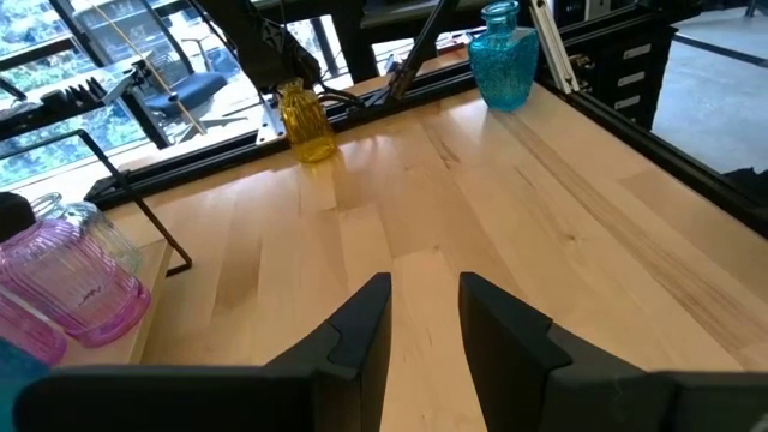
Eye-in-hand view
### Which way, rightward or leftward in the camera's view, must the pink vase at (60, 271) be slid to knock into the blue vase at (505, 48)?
Rightward

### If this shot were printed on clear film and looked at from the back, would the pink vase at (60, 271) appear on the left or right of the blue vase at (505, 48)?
Right

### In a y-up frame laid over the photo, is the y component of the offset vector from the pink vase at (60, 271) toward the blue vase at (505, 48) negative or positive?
Positive

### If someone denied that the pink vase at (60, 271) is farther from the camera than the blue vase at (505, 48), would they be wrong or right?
Right

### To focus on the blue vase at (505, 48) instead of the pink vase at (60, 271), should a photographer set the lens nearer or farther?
Farther

